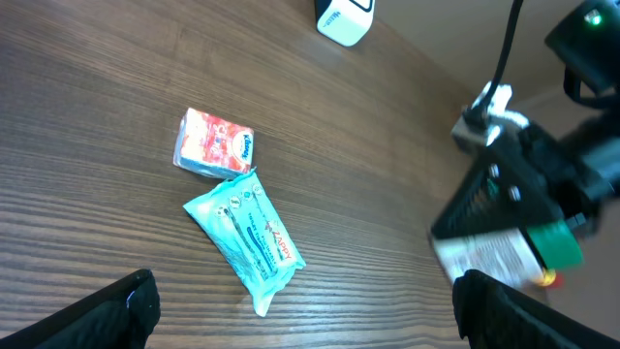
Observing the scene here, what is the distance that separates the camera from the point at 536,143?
211 millimetres

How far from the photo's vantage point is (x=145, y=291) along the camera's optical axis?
0.089 metres

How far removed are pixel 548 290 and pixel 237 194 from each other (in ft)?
2.689

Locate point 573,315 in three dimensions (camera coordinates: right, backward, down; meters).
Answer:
(0.589, -0.696, 0.314)

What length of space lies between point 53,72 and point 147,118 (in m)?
0.079

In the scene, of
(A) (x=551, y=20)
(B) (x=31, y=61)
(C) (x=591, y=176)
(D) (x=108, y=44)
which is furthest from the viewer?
(A) (x=551, y=20)

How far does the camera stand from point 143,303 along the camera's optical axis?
88 mm

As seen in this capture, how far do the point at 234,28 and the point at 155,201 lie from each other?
253mm

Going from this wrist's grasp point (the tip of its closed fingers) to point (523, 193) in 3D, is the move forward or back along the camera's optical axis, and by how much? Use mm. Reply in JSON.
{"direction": "forward", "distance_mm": 105}

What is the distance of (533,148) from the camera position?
0.211m

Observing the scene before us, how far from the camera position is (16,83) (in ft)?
0.802

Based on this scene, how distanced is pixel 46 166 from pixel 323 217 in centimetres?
27.8

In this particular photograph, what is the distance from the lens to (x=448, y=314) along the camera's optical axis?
1.644 ft

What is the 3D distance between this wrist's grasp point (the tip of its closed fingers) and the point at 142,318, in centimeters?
4.7

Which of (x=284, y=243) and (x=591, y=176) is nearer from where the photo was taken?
(x=591, y=176)

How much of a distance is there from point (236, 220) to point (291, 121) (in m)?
0.175

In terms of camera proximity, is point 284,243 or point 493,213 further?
point 284,243

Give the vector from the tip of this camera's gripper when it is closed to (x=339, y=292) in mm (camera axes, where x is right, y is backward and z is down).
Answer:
(35, -283, 107)

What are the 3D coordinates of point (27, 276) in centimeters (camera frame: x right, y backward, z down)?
(-19.4, -21.4, 7.0)

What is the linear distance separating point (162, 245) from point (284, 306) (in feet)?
0.453

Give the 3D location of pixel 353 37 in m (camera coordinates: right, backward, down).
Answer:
(0.073, -0.539, -0.237)

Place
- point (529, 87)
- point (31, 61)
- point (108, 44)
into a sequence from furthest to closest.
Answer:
1. point (529, 87)
2. point (108, 44)
3. point (31, 61)

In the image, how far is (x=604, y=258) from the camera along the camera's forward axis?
2.241ft

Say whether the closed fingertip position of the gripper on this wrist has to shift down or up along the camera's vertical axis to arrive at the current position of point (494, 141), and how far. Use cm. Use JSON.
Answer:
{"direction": "up", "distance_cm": 5.8}

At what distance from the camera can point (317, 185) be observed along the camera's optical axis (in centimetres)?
41.1

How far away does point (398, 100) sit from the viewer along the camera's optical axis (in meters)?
0.623

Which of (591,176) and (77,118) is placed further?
(77,118)
